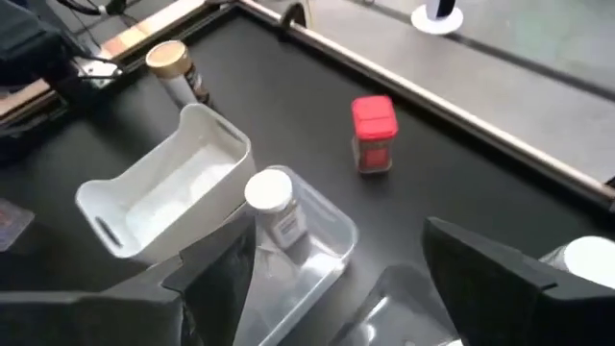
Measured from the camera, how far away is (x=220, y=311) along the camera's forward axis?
0.08 metres

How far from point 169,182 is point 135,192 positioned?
0.158 feet

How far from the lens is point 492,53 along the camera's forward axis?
67.14 inches

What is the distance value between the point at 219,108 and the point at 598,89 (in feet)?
5.95

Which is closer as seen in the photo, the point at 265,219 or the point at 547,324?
the point at 547,324

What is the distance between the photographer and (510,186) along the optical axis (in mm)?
393

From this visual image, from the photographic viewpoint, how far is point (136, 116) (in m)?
0.56

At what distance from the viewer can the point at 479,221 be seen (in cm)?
37.6

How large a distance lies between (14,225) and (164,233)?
0.29 metres

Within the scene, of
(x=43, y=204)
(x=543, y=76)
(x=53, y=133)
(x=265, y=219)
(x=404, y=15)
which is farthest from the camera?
(x=404, y=15)

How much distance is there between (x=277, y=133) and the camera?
49.7cm

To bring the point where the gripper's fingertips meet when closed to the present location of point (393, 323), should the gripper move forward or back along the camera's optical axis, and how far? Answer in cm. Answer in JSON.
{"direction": "forward", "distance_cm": 22.2}

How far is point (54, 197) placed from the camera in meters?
0.49

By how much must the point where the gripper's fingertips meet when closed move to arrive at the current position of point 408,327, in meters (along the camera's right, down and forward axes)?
(0.093, 0.143, 0.217)

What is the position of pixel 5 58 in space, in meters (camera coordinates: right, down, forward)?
(-0.459, -0.175, 0.462)

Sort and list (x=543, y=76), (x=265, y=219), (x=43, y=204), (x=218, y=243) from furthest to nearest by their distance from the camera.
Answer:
(x=543, y=76) > (x=43, y=204) > (x=265, y=219) > (x=218, y=243)

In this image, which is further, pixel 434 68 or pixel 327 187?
pixel 434 68

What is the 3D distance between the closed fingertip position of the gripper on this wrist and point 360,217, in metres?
0.30

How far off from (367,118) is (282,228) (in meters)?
0.17

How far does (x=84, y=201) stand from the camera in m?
0.38

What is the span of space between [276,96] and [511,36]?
1.84 metres

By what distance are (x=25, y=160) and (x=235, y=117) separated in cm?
37.9

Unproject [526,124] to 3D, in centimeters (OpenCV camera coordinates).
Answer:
(98.9, -23.1, 141.6)

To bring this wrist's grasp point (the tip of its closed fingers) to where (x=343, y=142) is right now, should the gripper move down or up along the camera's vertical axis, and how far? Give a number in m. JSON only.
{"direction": "up", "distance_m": 0.067}

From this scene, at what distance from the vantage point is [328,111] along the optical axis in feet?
1.67

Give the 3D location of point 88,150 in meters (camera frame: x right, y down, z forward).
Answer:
(-0.384, -0.042, 0.531)
